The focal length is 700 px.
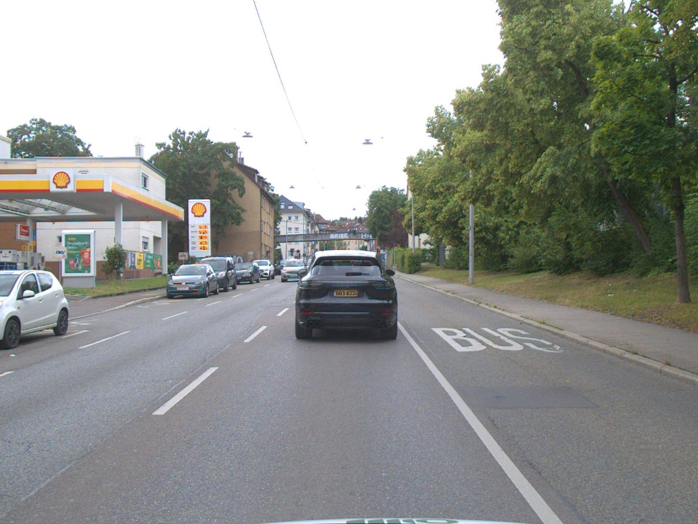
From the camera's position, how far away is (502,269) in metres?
42.7

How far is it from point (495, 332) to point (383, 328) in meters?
3.00

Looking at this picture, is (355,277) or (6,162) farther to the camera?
(6,162)

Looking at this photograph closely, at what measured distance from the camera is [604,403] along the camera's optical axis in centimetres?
754

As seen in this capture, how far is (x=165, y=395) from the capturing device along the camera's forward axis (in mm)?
8073

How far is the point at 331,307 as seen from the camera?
41.1ft

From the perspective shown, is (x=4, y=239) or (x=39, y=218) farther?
(x=4, y=239)

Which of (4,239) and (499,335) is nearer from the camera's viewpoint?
(499,335)

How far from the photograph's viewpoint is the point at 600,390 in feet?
27.0

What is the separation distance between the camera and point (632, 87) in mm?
14845

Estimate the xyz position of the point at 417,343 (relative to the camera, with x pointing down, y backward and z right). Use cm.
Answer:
(143, -1303, 127)

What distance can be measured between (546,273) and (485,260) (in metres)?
13.7

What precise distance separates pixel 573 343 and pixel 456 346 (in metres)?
2.21

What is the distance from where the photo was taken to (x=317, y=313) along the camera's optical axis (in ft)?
41.4

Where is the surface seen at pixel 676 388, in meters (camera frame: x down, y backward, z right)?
(1.45, -8.43, 3.96)

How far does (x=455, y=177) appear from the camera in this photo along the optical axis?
42.5 metres

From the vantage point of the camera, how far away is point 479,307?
2252cm

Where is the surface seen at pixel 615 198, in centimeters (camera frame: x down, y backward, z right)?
(-201, -2322, 887)

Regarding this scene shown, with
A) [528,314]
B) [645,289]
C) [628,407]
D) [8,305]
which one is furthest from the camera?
[645,289]

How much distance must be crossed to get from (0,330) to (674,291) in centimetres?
1590

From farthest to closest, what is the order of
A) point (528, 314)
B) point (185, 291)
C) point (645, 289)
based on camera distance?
point (185, 291)
point (645, 289)
point (528, 314)

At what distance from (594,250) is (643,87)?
37.3 ft

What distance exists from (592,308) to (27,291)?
1379cm
